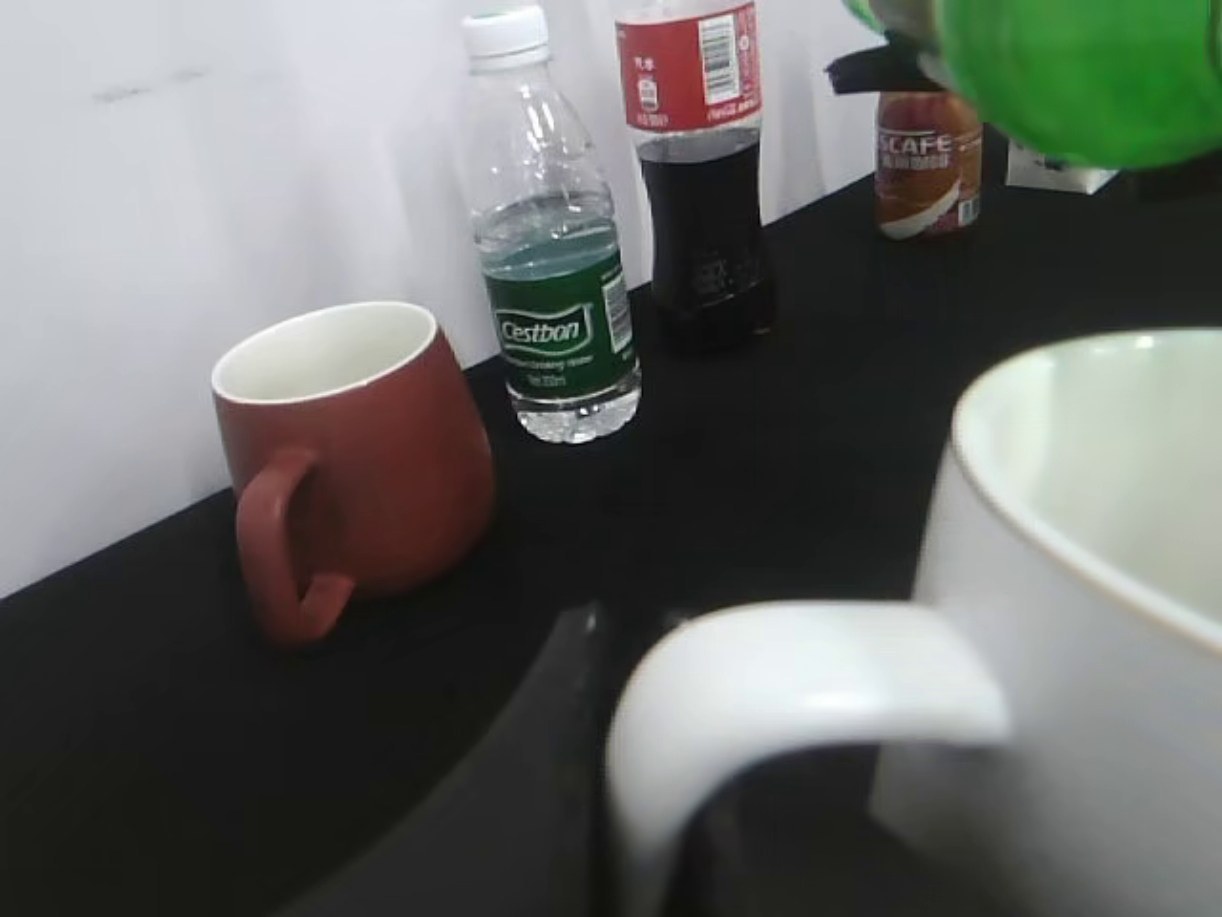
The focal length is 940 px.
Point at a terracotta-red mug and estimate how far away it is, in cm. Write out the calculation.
Pixel: (352, 459)
Endpoints: (238, 498), (481, 425)
Size in pixels = √((481 - 238)² + (498 - 425)²) = 254 px
Physical size ≈ 8.1 cm
Distance from the camera = focal length × physical size / size in pixels = 940 × 8.1 / 254 = 30.0 cm
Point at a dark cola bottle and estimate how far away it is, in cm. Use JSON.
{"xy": [699, 170], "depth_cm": 38.5}
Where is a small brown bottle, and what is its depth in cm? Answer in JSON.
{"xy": [928, 163], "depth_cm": 47.2}
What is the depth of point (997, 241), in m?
0.48
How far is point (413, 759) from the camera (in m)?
0.24
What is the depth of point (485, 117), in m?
0.33
